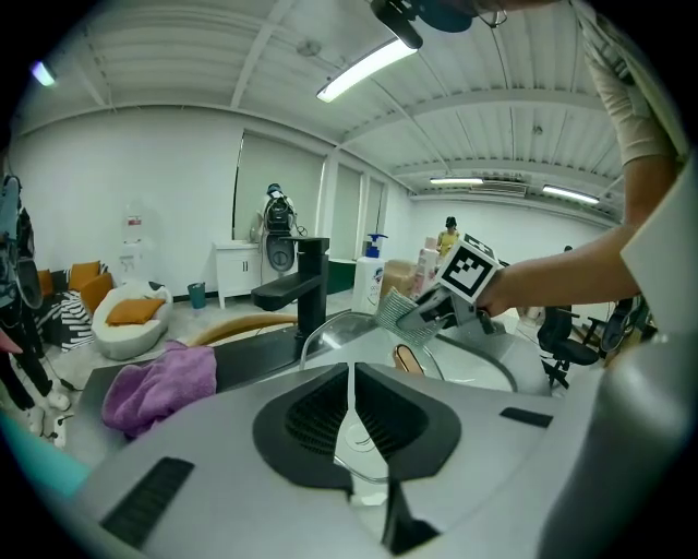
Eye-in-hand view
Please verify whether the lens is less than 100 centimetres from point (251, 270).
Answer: No
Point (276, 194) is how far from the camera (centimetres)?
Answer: Approximately 177.0 centimetres
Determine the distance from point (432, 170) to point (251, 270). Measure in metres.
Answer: Approximately 3.943 metres
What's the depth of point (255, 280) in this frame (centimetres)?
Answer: Approximately 201.2 centimetres
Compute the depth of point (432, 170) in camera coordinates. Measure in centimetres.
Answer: Approximately 295.9 centimetres
